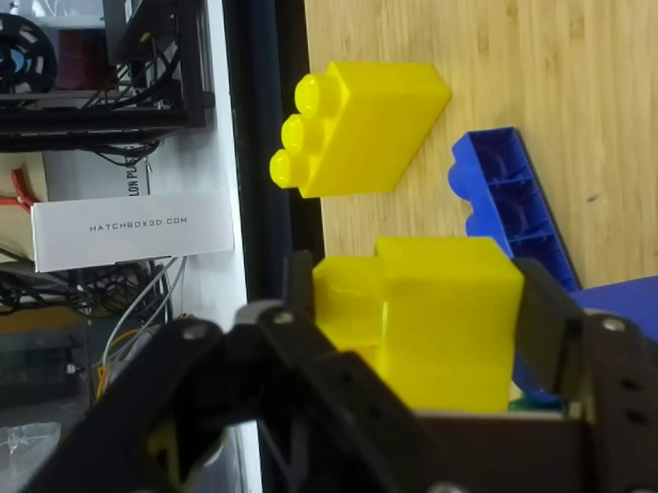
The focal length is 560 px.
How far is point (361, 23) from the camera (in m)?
0.47
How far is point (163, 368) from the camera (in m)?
0.10
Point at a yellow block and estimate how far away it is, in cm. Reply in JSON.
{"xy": [371, 104], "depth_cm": 35.3}
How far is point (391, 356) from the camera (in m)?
0.16
